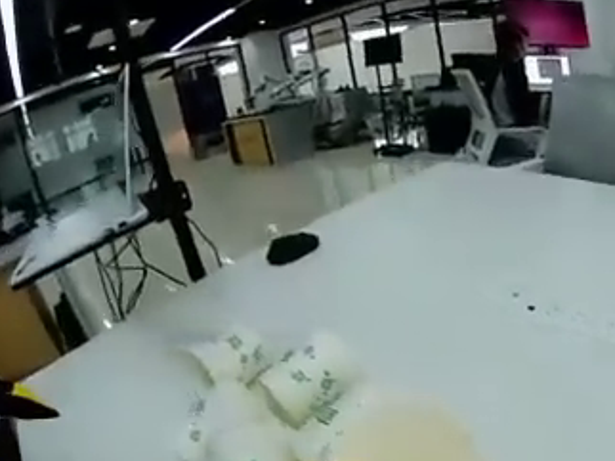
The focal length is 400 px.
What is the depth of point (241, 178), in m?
4.644
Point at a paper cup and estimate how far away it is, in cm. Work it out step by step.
Position in the image: (319, 372)
Endpoints: (277, 412), (350, 352)
Span in the image = √((350 − 277)² + (412 − 352)²) = 94 px
Real span ≈ 9.0 cm
Depth = focal length × real span ÷ span in the image = 400 × 9.0 ÷ 94 = 38.3 cm
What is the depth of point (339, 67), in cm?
530.7
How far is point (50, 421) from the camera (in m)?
0.413
